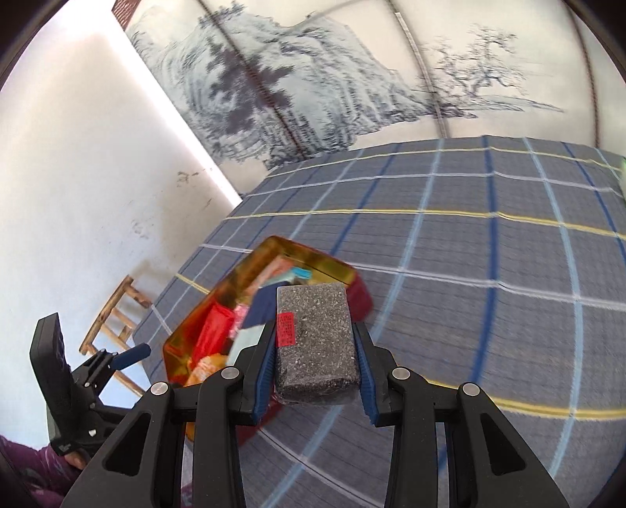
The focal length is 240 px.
Estimate the camera's range to the spot at pixel (488, 156).
[A] 32.4 centimeters [B] 15.1 centimeters
-> A
Can you see whether the spot at pixel (222, 156) or the spot at pixel (490, 215) is farther from the camera?
[A] the spot at pixel (490, 215) [B] the spot at pixel (222, 156)
-> B
i need the depth for the spot at pixel (296, 174)
[A] 44.1 centimeters [B] 145.7 centimeters [C] 97.9 centimeters [D] 65.7 centimeters
-> D
Where along the depth axis is the spot at pixel (270, 297), counting from the camera?
[A] 13.8 centimeters [B] 7.2 centimeters [C] 26.5 centimeters [D] 51.1 centimeters
-> C
Would the spot at pixel (396, 322) be farther from the viewpoint than the spot at pixel (313, 424)?
[A] No [B] Yes
-> B
Estimate, in the real 3D scene, the distance from the spot at pixel (270, 297) to the spot at pixel (488, 156).
[A] 77.2 centimeters [B] 44.5 centimeters
-> B
